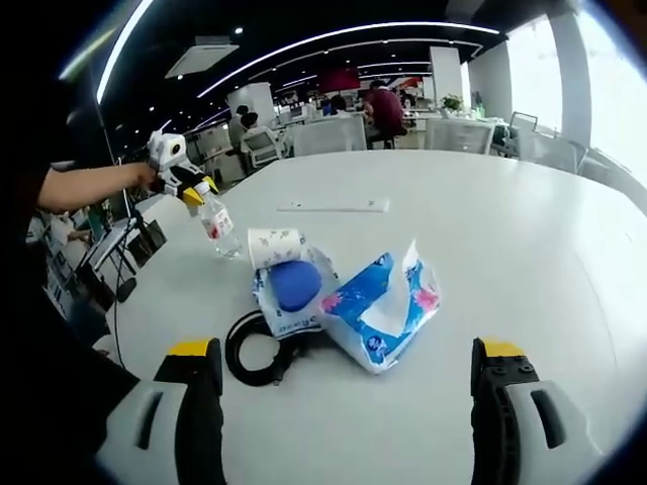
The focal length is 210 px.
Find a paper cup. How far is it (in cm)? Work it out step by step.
Location: (273, 247)
Edges: (274, 229), (274, 264)
Span in pixels = 264 − 229 = 35 px
True span ≈ 5.7 cm
Distance = focal length × true span ÷ span in pixels = 210 × 5.7 ÷ 35 = 34.2 cm
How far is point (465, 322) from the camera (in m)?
0.24
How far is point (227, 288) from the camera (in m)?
0.37
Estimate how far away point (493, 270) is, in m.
0.29
